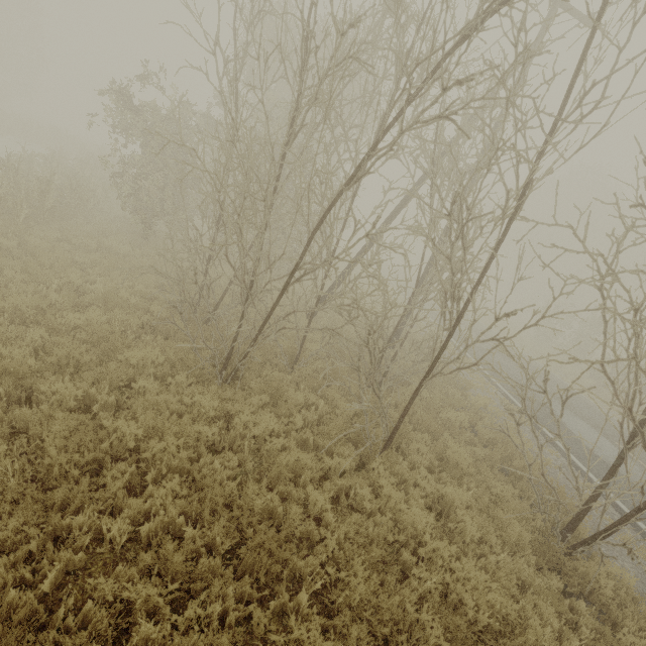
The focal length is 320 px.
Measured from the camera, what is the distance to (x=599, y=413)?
49.6 feet

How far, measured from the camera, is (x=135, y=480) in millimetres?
4578

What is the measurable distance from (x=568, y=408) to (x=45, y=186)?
22.4 m

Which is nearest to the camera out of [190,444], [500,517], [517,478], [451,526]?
[190,444]

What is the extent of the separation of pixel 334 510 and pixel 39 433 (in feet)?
14.9

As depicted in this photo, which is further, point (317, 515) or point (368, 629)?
point (317, 515)

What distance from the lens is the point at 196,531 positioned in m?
4.09

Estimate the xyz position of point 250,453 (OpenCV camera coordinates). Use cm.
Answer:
(-129, 234, 579)

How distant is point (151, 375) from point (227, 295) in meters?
5.77

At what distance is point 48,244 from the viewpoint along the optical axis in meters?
9.47

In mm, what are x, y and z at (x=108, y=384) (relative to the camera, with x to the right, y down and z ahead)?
(-3914, 1114, 5895)

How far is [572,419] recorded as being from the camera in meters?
12.8

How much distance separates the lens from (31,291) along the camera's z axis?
292 inches

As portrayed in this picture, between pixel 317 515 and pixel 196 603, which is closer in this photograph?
pixel 196 603

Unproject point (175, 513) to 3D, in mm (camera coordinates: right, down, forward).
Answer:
(-1871, 2407, 4086)

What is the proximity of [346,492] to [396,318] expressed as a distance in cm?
1270

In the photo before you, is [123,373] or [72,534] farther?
[123,373]

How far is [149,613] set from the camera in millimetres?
3324

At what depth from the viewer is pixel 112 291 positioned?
26.1ft

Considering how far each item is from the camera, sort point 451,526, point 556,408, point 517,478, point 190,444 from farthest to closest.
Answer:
1. point 556,408
2. point 517,478
3. point 451,526
4. point 190,444

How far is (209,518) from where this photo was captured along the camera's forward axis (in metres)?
4.18

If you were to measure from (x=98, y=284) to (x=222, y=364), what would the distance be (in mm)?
4505
